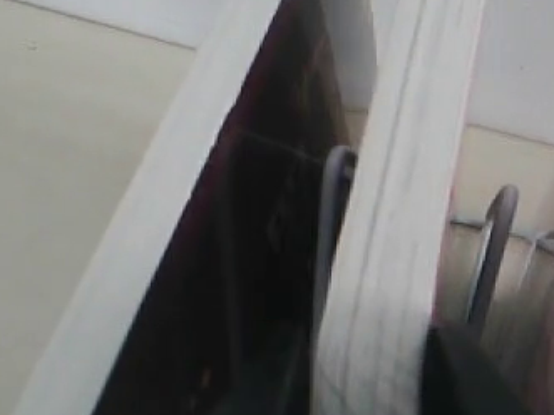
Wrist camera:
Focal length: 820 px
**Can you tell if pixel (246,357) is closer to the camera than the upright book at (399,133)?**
no

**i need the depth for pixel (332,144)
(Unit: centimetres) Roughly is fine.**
~22 cm

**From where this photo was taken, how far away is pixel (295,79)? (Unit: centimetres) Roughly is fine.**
~18 cm

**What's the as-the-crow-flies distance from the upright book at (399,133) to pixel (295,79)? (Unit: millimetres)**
~57 mm

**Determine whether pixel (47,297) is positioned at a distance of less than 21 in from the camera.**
yes

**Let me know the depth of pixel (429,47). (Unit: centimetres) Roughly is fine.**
~13 cm

